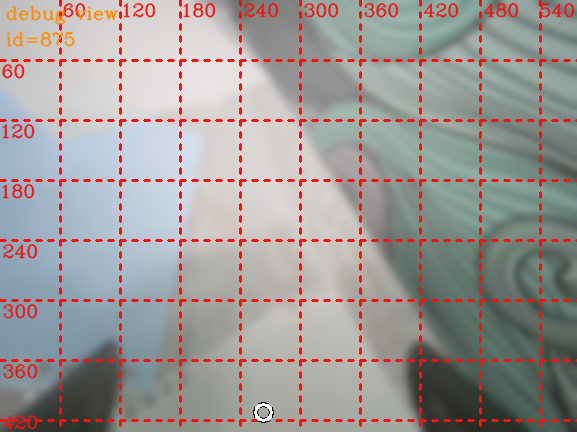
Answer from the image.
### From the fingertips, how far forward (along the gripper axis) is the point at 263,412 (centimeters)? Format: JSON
{"result_cm": 3.7}

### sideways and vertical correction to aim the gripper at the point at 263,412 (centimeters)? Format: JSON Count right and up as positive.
{"right_cm": 0.1, "up_cm": -9.8}

